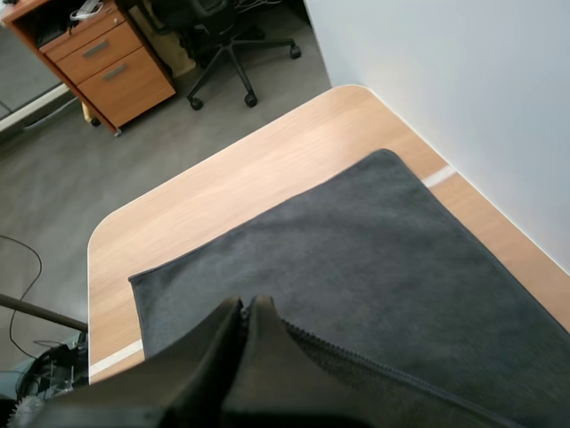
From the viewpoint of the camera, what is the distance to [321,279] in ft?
1.088

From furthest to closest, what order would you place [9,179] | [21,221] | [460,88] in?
[9,179] → [21,221] → [460,88]

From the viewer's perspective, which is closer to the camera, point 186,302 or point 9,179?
point 186,302

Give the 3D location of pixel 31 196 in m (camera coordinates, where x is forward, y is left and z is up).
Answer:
(2.036, 1.534, 0.122)

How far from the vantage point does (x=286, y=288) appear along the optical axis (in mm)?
342

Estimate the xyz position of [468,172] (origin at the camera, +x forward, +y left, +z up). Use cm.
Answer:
(33.4, -17.5, 4.3)

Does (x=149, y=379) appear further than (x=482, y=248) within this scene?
No

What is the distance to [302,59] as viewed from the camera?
5.938 ft

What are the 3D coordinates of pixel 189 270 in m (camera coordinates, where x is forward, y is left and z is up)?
(0.400, 0.115, -0.062)

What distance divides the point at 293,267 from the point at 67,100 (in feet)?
9.062

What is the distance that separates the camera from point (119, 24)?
165.2 cm

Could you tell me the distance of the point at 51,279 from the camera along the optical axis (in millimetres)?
1571

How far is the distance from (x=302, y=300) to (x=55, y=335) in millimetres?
1497

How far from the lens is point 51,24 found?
1.658 m

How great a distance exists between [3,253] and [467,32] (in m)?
2.298

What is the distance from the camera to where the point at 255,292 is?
354 mm

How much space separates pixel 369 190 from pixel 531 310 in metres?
0.176

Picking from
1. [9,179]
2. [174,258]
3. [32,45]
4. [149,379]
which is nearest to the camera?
[149,379]

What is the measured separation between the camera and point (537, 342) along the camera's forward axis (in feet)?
0.821

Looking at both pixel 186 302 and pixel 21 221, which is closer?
pixel 186 302

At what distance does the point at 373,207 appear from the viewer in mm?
353

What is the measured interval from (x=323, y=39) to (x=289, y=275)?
382 mm

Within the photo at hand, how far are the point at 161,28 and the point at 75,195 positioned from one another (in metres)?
0.996
